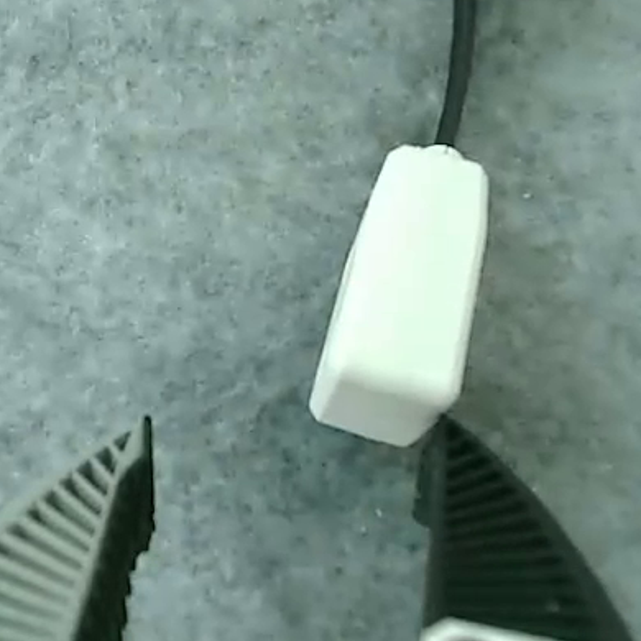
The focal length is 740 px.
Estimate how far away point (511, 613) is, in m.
0.082
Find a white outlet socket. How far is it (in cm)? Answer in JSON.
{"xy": [405, 295], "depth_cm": 12.5}
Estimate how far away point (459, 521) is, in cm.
9.8
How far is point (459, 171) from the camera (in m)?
0.136
